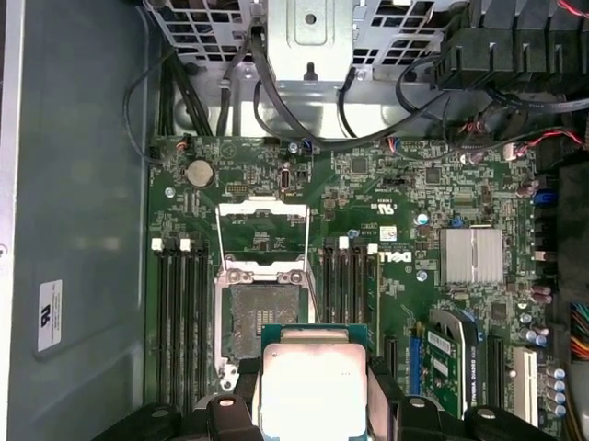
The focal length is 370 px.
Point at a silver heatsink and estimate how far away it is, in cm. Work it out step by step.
Pixel: (471, 256)
Opposite edges: (441, 256), (502, 256)
Size in the image = 502 − 441 = 61 px
Actual size ≈ 4.7 cm
Depth = focal length × actual size ÷ size in the image = 370 × 4.7 ÷ 61 = 28.5 cm
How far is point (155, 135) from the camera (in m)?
0.289
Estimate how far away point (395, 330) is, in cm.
28.0
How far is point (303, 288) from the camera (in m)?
0.277
